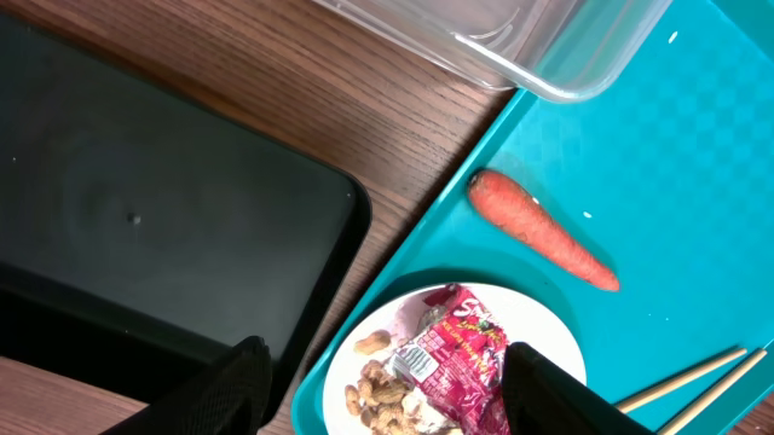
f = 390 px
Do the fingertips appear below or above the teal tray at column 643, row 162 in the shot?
below
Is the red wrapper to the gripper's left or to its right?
right
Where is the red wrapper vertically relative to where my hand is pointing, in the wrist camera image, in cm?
13.2 down
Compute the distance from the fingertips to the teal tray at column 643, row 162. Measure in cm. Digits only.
24.3
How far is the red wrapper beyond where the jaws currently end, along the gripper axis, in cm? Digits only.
12.6
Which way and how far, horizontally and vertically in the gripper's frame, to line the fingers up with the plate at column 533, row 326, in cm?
10.0 right, 11.2 down
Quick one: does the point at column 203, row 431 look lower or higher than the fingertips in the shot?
lower
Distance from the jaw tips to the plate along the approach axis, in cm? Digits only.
13.8
